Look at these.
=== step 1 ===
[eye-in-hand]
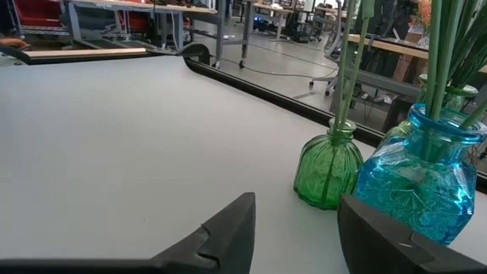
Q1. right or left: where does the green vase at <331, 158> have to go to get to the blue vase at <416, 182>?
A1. Right.

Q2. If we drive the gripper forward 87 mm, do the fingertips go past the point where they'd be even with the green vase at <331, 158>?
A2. No.

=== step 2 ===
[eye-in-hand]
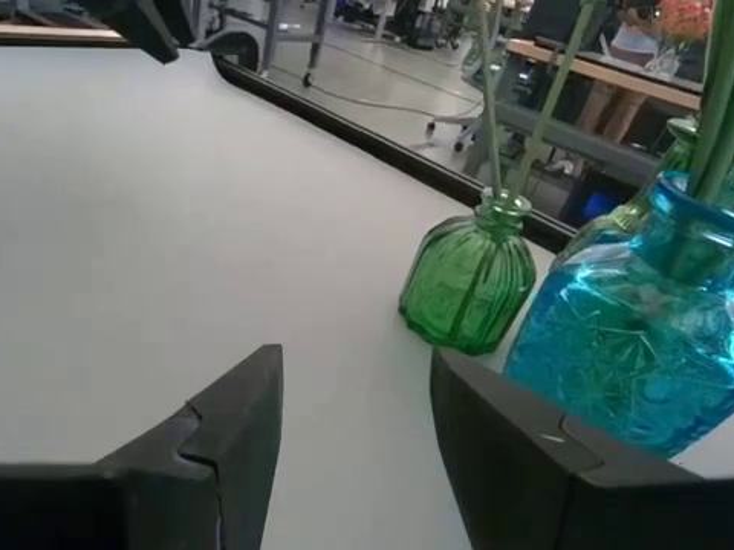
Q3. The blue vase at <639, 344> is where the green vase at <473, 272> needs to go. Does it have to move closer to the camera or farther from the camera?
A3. Closer.

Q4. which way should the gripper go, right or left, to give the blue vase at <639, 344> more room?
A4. Left.

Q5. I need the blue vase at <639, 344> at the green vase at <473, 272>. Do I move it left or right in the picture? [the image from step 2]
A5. Left.

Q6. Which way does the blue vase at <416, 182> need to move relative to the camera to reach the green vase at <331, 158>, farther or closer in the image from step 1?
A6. Farther.

